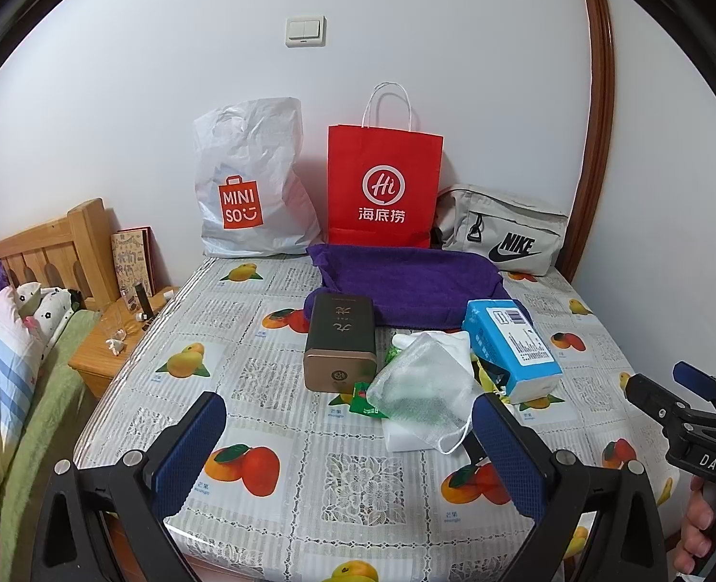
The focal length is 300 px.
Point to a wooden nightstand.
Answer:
[93, 354]

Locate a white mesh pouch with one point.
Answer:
(424,390)

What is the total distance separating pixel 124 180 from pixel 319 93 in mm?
618

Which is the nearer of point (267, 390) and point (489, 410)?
point (489, 410)

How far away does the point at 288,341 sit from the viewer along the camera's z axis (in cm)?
40.6

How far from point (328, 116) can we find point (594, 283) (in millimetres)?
854

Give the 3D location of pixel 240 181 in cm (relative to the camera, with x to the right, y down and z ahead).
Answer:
(-21.3, -20.4, 48.5)

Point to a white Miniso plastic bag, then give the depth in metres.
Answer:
(249, 189), 0.492 metres

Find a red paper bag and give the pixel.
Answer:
(384, 184)

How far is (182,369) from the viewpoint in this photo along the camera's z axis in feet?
1.110

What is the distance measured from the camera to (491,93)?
21.90 inches

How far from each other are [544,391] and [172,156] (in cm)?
94.9

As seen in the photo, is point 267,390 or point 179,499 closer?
point 179,499

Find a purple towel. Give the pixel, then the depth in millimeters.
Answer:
(412, 282), 557 millimeters

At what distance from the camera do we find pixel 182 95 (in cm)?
53.1

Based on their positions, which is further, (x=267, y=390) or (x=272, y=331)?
(x=272, y=331)

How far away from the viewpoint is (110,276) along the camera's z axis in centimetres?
70.0

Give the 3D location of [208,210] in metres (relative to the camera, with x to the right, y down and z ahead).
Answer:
(-0.306, -0.171, 0.536)

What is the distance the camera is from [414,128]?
24.36 inches

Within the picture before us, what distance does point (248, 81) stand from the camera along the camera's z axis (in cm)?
53.6

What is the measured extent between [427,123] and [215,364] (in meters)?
0.666

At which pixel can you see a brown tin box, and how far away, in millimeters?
(340,344), 323 millimeters

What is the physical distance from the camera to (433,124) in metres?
0.612
